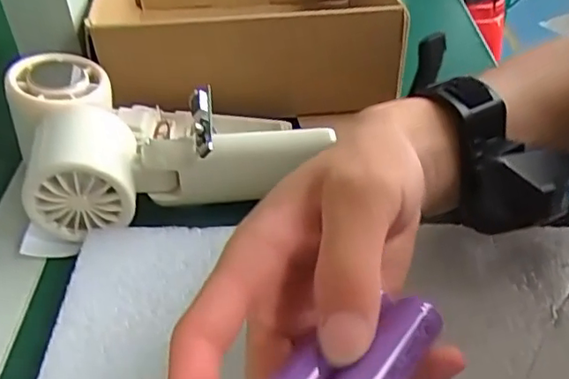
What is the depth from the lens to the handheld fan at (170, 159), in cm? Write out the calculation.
Opposite edges: (11, 66), (317, 153)
True size across the view ~ 18.7 cm
Apparent size = sqrt((317 - 11)**2 + (153 - 66)**2) = 318 px
Focal length ~ 580 px
Depth = focal length * true size / apparent size = 580 * 18.7 / 318 = 34.1 cm
